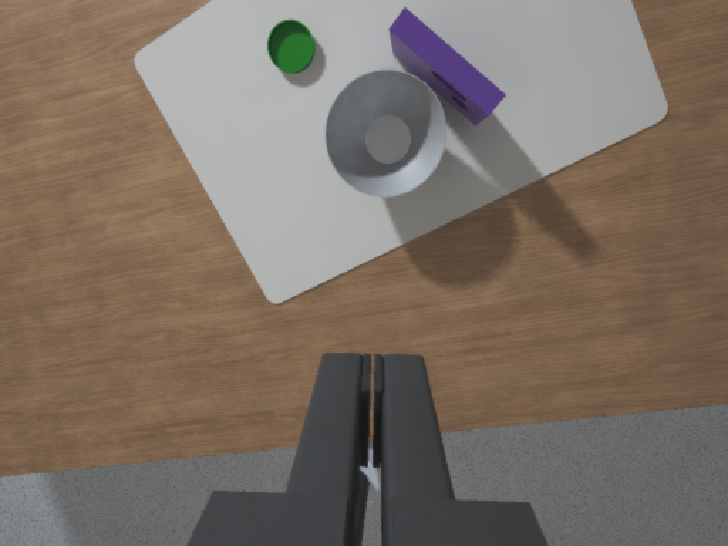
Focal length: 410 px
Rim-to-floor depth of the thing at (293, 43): 0.3 inches
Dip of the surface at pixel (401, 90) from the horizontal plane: 59°
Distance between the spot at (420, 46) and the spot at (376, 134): 4.8 inches
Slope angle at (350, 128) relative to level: 56°
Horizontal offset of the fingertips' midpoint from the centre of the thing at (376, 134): 4.0 inches
